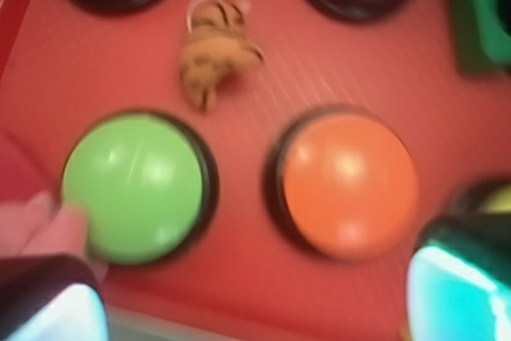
Input: At what distance from the camera does the red tray seen at (x=52, y=66) appear? Round it.
Output: 24 centimetres
Input: Measure the width of the green button seen at (x=136, y=171) from the image. Round it.
Output: 6 centimetres
Input: Before I do anything, I need to know how wide the orange button seen at (x=348, y=178) is. Round it.
Output: 7 centimetres
